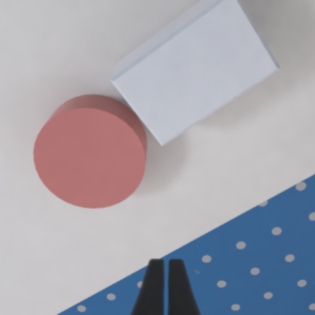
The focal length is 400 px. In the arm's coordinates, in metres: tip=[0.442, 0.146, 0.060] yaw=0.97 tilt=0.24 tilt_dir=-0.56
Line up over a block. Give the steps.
Block: at (193, 67)
Going straight down, the gripper lands at: (165, 125)
Gap right in the picture ~ 0.011 m
Gap up in the picture ~ 0.038 m
Picture right, in the arm's axes = (cos(yaw), sin(yaw)) = (cos(0.97), sin(0.97)) = (0.565, 0.825)
Picture up, in the arm's axes = (-sin(yaw), cos(yaw)) = (-0.825, 0.565)
Move = gap right * picture right + gap up * picture up = 0.011 * (0.565, 0.825) + 0.038 * (-0.825, 0.565) = (-0.025, 0.031) m
New position = tip + move = (0.442, 0.146) + (-0.025, 0.031) = (0.417, 0.177) m
Length of the move = sqrt((-0.025)**2 + 0.031**2) = 0.040 m
Lined up to begin with (within 0.02 m)? 0.040 >= 0.02, so no
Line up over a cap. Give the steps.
Cap: at (91, 151)
Going straight down, the gripper lands at: (165, 125)
Gap right in the picture ~ -0.034 m
Gap up in the picture ~ -0.005 m
Picture right, in the arm's axes = (cos(yaw), sin(yaw)) = (cos(0.97), sin(0.97)) = (0.565, 0.825)
Picture up, in the arm's axes = (-sin(yaw), cos(yaw)) = (-0.825, 0.565)
Move = gap right * picture right + gap up * picture up = -0.034 * (0.565, 0.825) + (-0.005) * (-0.825, 0.565) = (-0.015, -0.031) m
New position = tip + move = (0.442, 0.146) + (-0.015, -0.031) = (0.427, 0.115) m
Length of the move = sqrt((-0.015)**2 + (-0.031)**2) = 0.034 m
Lined up to begin with (within 0.02 m)? 0.034 >= 0.02, so no
